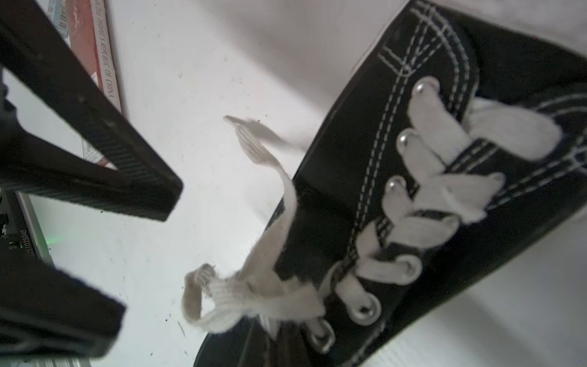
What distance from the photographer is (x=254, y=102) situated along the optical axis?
17.0 centimetres

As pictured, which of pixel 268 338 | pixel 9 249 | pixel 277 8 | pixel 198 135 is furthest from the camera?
pixel 198 135

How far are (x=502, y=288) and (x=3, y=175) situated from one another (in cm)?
18.4

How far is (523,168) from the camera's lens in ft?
0.282

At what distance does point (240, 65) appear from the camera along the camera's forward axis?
176 millimetres

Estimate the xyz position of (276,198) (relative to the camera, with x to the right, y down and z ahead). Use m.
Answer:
(-0.010, 0.007, 0.162)

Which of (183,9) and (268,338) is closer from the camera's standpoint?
(268,338)

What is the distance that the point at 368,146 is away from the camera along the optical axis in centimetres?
11.5

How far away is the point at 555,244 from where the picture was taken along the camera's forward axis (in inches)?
4.41

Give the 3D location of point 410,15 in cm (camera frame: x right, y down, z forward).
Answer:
(4.2, -5.7, 10.6)

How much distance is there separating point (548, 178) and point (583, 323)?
2.26 inches

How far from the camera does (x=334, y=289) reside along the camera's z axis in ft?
0.320

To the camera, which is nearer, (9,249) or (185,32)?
(9,249)

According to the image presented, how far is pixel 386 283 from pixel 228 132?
12.6cm

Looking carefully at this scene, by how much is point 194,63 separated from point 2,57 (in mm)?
135

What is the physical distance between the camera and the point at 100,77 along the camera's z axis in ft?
0.743

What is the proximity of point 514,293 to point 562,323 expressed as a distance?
15 millimetres

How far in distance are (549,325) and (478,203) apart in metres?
0.062

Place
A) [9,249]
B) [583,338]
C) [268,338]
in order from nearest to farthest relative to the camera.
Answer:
1. [9,249]
2. [268,338]
3. [583,338]

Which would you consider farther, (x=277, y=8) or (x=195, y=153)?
(x=195, y=153)

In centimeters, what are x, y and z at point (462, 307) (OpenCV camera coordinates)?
(6.7, 4.6, 12.5)

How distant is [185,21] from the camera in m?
0.200

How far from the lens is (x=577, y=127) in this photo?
8.2cm
